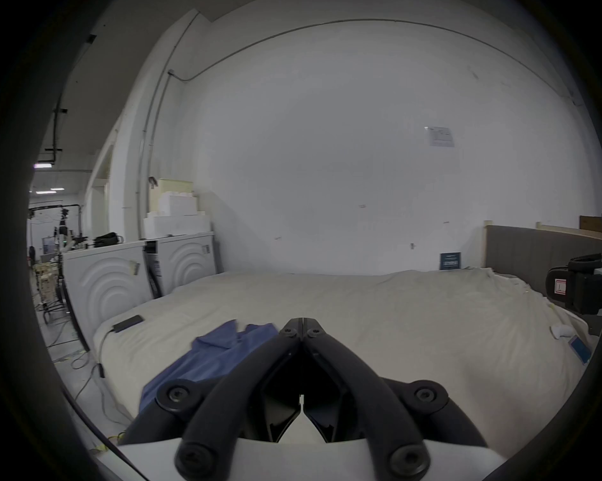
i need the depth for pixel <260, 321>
It's 24.7 inches away.
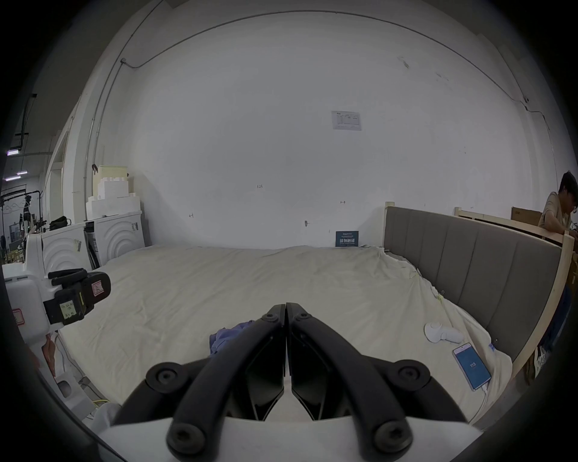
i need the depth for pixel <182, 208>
It's 52.1 inches away.
